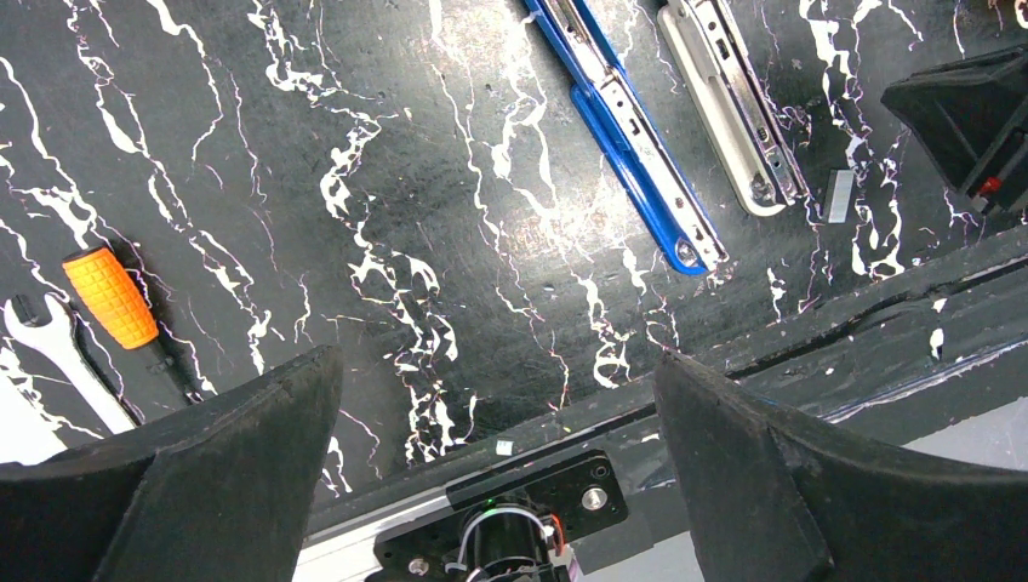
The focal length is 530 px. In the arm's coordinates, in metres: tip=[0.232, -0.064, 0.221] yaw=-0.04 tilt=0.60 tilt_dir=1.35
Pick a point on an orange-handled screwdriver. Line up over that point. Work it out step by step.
Orange-handled screwdriver: pixel (101, 281)
Going straight down, the gripper lands at: (461, 234)
Offset right in the image ~ -0.213 m
Offset up in the image ~ -0.021 m
Image right, in the arm's axes = (cos(yaw), sin(yaw)) = (cos(-0.04), sin(-0.04)) = (0.999, -0.040)
Image up, in the arm's axes = (-sin(yaw), cos(yaw)) = (0.040, 0.999)
Move = offset right * image right + offset up * image up = -0.213 * (0.999, -0.040) + (-0.021) * (0.040, 0.999) = (-0.214, -0.012) m
New position = tip + move = (0.232, -0.064) + (-0.214, -0.012) = (0.018, -0.076) m
Distance to move = sqrt((-0.214)**2 + (-0.012)**2) = 0.214 m
Lined up before moving (within 0.02 m)? 0.214 >= 0.02, so no
